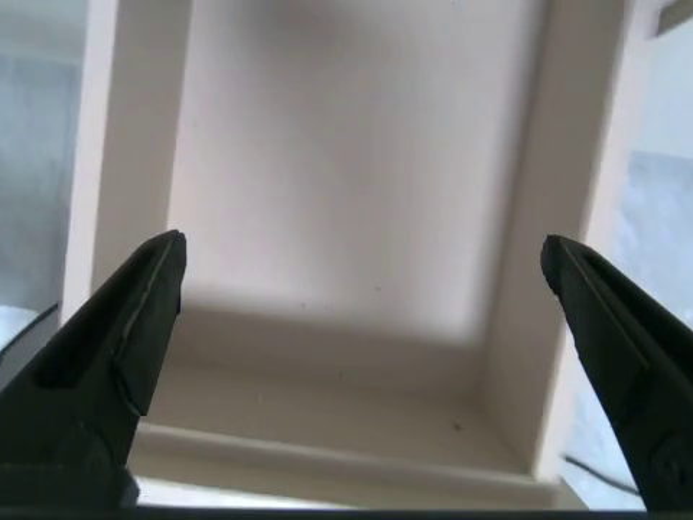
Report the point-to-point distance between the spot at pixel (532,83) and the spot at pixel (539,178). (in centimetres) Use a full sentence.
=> The spot at pixel (539,178) lies at a distance from the spot at pixel (532,83) of about 9.3 centimetres.
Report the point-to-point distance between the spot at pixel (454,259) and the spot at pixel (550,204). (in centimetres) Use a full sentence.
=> The spot at pixel (550,204) lies at a distance from the spot at pixel (454,259) of about 11.0 centimetres.
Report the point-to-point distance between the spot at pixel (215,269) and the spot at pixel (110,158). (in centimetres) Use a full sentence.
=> The spot at pixel (110,158) lies at a distance from the spot at pixel (215,269) of about 16.2 centimetres.
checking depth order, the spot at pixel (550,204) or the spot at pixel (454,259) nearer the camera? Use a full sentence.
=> In this photo, of the spot at pixel (550,204) and the spot at pixel (454,259), the one closer to the camera is the spot at pixel (550,204).
